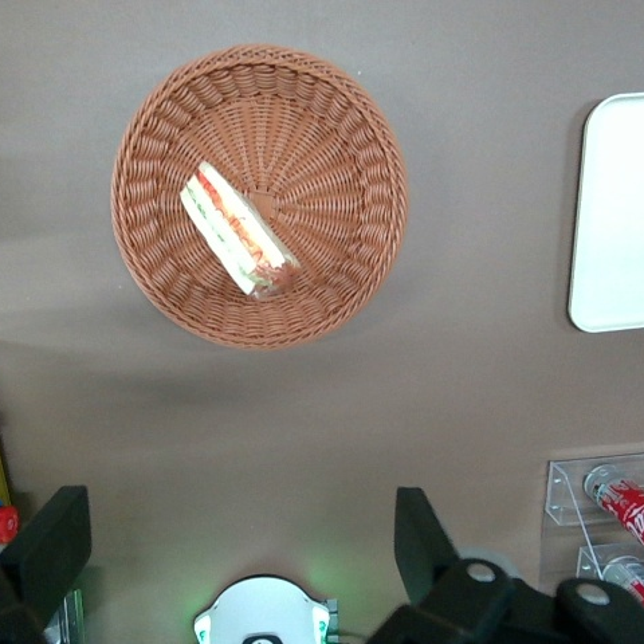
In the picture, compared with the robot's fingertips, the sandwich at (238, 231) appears higher.
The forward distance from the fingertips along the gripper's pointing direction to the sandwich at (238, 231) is 33.9 centimetres.
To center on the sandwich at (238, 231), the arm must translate left.
